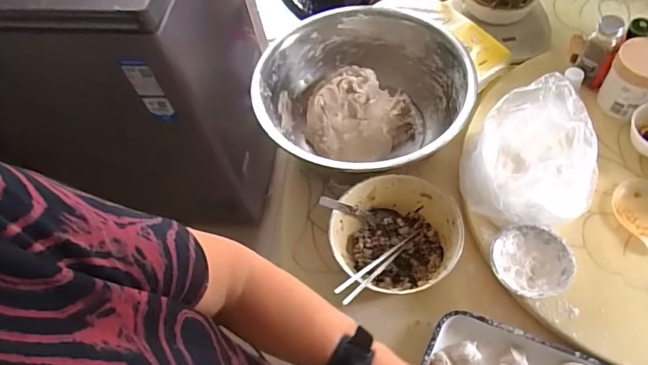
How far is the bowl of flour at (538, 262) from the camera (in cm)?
67.5
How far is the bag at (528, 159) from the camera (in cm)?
68.7
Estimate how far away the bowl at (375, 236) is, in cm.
70.6
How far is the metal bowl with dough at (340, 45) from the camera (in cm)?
81.7
